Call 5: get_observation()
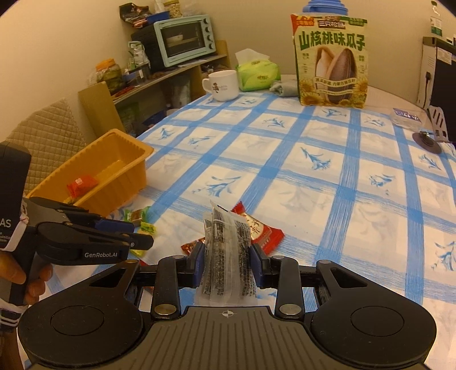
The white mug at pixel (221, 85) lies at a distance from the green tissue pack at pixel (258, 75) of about 14.2 centimetres.
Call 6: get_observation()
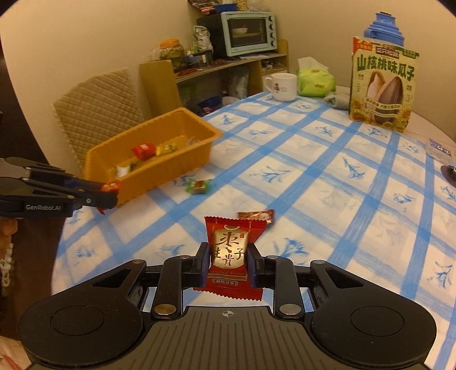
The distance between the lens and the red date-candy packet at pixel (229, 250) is 13.1 centimetres.
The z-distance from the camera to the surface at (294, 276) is 7.7 centimetres.
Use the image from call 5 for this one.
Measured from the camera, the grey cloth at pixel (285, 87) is 52.2 centimetres away.
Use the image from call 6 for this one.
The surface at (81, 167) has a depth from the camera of 88.8 centimetres.
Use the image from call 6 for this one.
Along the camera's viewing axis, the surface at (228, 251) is 13.0 centimetres out.
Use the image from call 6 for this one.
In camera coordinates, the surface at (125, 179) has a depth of 32.1 centimetres.
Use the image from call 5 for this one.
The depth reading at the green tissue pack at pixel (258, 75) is 59.5 centimetres.
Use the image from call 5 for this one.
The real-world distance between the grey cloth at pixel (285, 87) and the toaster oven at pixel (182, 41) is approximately 91.7 centimetres.
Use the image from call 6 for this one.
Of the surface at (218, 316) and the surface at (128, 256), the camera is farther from the surface at (128, 256).
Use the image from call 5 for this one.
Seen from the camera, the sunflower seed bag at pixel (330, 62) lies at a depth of 39.3 centimetres.
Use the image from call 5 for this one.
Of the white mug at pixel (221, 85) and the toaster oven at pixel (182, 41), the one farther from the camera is the toaster oven.
